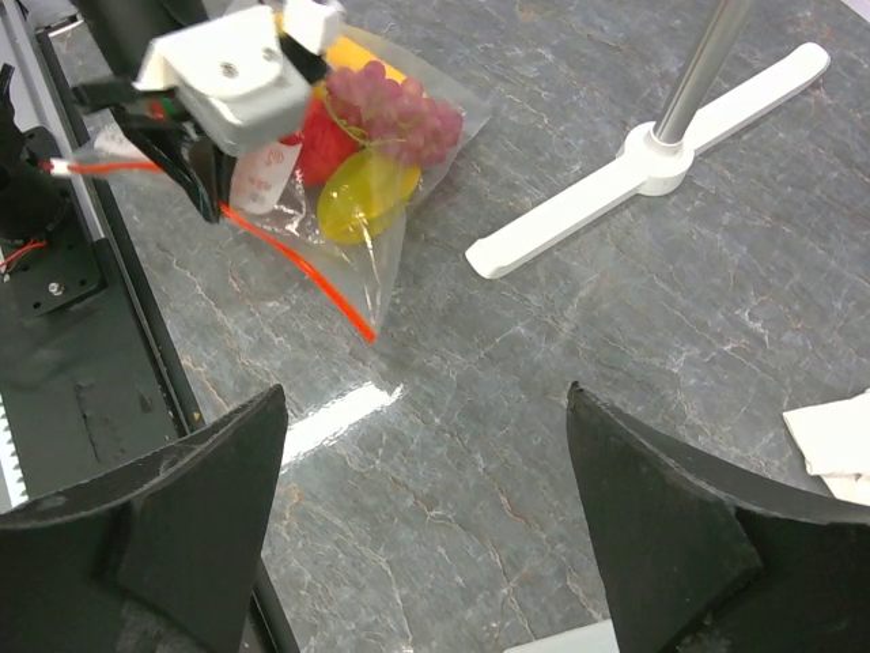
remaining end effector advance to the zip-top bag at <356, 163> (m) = 0.29
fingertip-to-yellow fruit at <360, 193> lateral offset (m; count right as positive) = -0.05
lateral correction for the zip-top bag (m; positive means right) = -0.06
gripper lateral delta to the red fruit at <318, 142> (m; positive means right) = -0.09
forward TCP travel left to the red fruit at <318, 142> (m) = 0.30
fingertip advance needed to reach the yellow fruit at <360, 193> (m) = 0.27
